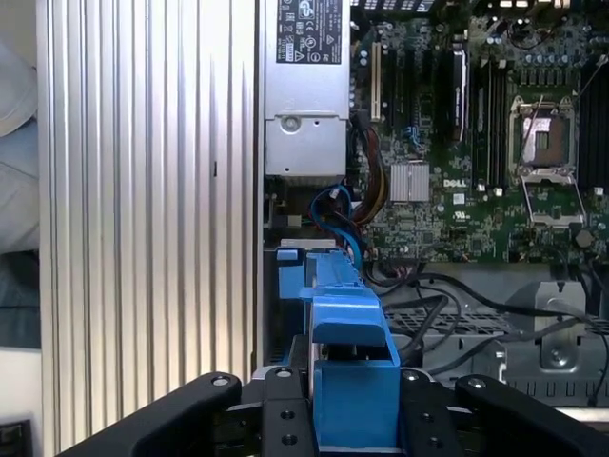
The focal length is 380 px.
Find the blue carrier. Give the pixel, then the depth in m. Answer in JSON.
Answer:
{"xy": [347, 347], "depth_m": 0.107}

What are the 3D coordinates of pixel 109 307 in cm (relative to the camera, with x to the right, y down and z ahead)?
(-24.5, 9.4, 46.7)

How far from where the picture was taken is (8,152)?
2.032 feet

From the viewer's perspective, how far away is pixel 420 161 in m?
0.424

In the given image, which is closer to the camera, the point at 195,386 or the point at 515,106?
the point at 195,386

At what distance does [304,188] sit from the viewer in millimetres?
368

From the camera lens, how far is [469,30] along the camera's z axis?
418 millimetres

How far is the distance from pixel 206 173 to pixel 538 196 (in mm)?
392

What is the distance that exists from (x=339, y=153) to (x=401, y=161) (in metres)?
0.163

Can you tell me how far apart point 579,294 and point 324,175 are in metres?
0.273

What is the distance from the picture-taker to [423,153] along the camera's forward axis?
43.0cm

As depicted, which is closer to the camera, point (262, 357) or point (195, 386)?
point (195, 386)

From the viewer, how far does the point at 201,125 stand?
45.8 cm

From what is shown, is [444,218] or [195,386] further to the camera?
[444,218]

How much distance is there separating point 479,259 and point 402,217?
4.03 inches

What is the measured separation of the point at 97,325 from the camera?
469 millimetres

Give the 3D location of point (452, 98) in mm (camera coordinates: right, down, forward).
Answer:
(142, -130, 360)

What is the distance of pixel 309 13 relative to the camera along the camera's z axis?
0.942 ft
